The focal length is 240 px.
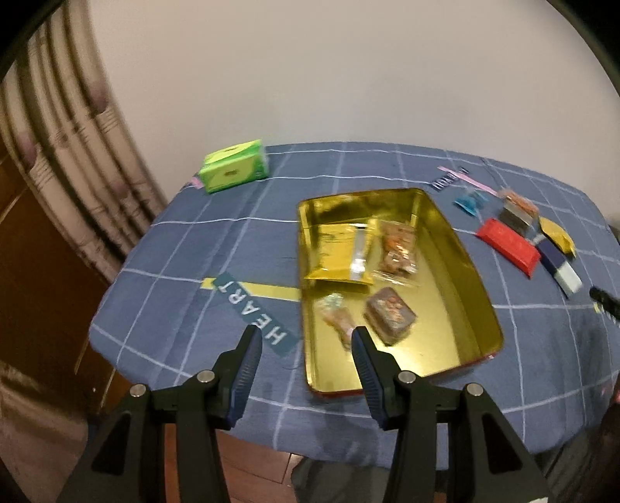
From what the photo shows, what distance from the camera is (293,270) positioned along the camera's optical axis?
0.293 m

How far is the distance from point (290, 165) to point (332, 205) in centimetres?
22.3

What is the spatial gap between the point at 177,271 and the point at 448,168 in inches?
21.26

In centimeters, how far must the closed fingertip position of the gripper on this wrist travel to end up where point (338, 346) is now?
10.6

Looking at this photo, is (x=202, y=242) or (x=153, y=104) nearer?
(x=202, y=242)

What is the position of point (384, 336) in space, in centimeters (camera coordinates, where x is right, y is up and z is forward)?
(7.6, -6.6, 21.3)

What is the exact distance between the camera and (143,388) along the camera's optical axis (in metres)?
0.062

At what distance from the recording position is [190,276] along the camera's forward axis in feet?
1.030

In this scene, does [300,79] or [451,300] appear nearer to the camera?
[451,300]

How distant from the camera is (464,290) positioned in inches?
8.57

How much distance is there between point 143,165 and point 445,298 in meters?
0.997

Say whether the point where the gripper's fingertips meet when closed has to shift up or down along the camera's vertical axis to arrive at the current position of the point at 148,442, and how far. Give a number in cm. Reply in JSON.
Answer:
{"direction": "down", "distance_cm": 1.7}

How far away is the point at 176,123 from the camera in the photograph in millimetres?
548

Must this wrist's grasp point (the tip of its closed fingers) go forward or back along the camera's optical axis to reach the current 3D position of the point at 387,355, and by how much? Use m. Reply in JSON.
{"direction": "back", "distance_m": 0.044}

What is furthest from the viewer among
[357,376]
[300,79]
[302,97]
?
[302,97]

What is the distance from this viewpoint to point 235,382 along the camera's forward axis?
0.074m

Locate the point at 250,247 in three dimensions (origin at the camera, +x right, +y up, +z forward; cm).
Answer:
(-7.7, 2.8, 32.8)

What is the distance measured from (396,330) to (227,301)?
0.194 metres

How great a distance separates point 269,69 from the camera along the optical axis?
1.330 feet

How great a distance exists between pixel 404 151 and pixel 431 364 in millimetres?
454

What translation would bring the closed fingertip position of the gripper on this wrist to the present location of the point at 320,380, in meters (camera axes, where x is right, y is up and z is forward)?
(0.014, -0.070, 0.073)

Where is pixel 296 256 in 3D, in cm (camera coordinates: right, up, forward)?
(-1.2, 1.4, 30.6)

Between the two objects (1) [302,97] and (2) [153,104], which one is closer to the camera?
(1) [302,97]

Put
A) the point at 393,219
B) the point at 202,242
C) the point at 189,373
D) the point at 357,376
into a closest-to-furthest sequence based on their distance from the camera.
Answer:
the point at 357,376
the point at 189,373
the point at 393,219
the point at 202,242

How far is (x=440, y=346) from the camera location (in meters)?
0.202

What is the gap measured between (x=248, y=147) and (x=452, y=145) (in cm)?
47.1

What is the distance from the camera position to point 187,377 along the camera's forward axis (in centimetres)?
21.8
